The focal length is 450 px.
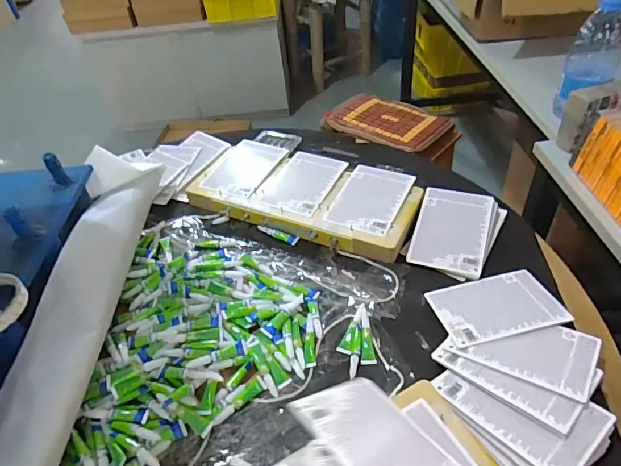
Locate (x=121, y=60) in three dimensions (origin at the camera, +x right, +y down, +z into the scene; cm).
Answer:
(-101.4, -92.4, 241.1)

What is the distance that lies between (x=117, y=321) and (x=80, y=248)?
0.124 metres

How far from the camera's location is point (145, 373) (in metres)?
0.599

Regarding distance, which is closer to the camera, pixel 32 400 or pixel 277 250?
pixel 32 400

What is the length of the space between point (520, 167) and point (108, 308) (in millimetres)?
1609

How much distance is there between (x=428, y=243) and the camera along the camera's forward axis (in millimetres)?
743

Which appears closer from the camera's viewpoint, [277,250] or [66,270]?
[66,270]

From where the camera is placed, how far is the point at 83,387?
562mm

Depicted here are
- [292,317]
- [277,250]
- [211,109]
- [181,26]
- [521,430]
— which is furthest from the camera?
[211,109]

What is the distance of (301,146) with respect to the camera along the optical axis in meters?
0.996

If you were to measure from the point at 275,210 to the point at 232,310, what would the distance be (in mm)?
219

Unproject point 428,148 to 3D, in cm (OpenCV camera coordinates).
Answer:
(32.6, -23.6, 124.9)

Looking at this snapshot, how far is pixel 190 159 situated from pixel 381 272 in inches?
19.30

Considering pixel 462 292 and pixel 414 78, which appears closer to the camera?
pixel 462 292

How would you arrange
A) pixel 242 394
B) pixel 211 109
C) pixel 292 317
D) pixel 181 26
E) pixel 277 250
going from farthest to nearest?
pixel 211 109 > pixel 181 26 > pixel 277 250 > pixel 292 317 > pixel 242 394

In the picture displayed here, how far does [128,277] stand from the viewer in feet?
2.375

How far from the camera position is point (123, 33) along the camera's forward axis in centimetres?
231.3

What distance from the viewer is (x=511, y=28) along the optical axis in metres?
1.311

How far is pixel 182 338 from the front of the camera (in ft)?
2.056

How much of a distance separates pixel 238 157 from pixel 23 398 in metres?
0.573

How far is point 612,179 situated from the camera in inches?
30.54

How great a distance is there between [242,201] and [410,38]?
1.760 metres

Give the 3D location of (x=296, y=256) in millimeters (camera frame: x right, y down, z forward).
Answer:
(-23, 39, 770)
